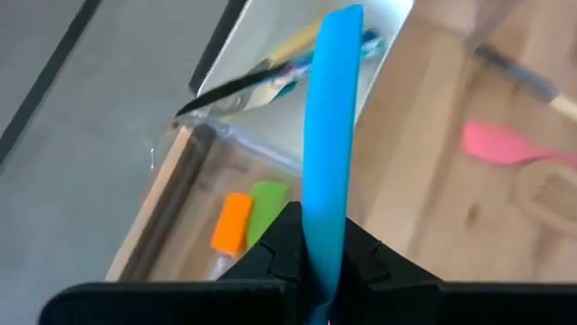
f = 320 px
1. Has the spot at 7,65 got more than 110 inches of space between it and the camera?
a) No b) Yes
a
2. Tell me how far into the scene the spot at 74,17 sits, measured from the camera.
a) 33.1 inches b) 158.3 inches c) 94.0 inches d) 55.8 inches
d
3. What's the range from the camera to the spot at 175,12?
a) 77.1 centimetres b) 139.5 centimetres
b
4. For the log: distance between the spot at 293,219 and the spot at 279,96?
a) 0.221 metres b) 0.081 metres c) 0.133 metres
a
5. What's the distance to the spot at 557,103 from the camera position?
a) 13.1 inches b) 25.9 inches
a
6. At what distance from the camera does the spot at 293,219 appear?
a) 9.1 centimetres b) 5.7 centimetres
a
